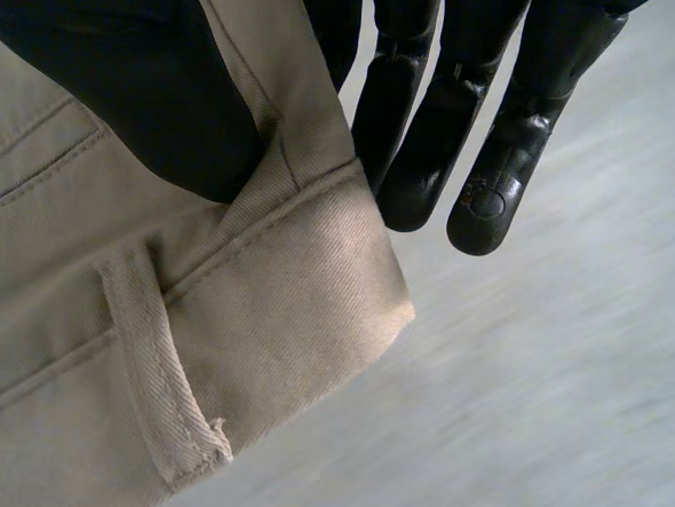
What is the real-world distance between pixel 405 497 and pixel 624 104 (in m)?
0.743

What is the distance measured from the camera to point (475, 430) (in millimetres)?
562

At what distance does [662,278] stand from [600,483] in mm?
325

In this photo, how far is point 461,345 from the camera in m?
0.593

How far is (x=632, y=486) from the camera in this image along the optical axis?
0.577 metres

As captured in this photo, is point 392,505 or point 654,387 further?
point 654,387

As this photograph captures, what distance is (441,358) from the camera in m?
0.582

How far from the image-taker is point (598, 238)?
0.687 metres

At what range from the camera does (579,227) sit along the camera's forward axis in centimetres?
68.7

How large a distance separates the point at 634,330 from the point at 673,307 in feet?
0.281

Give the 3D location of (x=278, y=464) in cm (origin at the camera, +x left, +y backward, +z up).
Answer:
(6.6, -51.0, -23.6)

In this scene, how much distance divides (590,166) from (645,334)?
0.899 feet

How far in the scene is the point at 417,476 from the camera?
0.533m

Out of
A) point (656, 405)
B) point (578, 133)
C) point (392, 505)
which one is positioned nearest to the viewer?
point (392, 505)

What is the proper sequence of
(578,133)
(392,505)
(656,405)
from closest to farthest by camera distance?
1. (392,505)
2. (656,405)
3. (578,133)

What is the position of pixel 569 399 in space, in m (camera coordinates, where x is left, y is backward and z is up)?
(-0.307, -0.597, -0.194)

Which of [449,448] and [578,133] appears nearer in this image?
[449,448]

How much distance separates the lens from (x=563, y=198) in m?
0.697

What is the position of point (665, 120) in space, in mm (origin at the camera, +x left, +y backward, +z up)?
(-589, -794, 238)

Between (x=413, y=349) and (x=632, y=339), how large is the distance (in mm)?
332

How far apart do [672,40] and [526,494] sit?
2.900 ft

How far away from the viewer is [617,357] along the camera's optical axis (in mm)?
630

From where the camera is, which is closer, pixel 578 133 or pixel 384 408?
pixel 384 408
